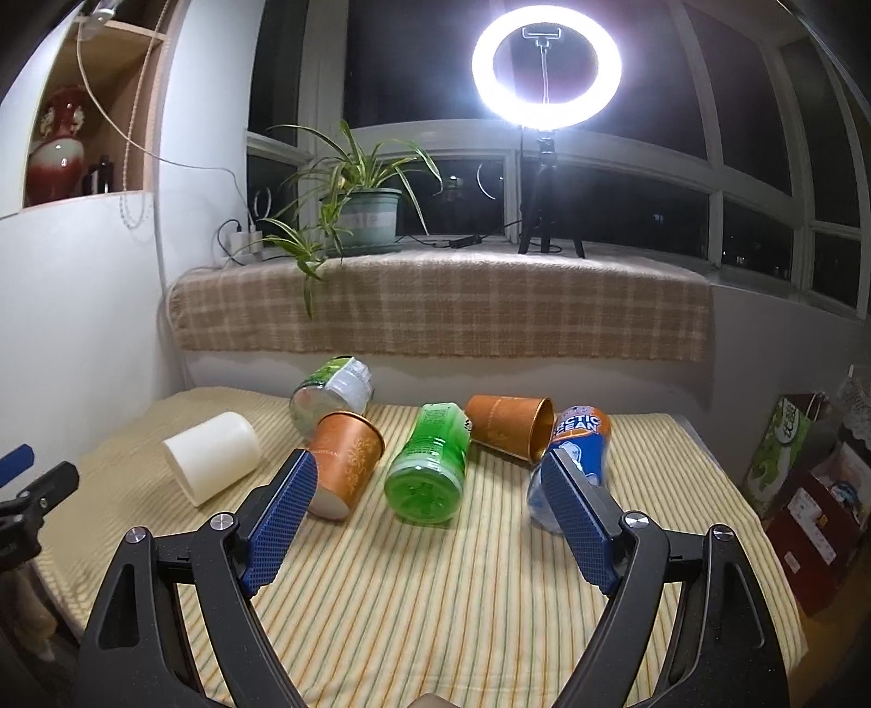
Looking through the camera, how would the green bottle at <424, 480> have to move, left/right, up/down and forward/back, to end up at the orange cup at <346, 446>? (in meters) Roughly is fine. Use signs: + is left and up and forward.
0.07, 0.02, 0.03

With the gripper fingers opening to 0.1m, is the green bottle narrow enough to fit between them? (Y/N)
Y

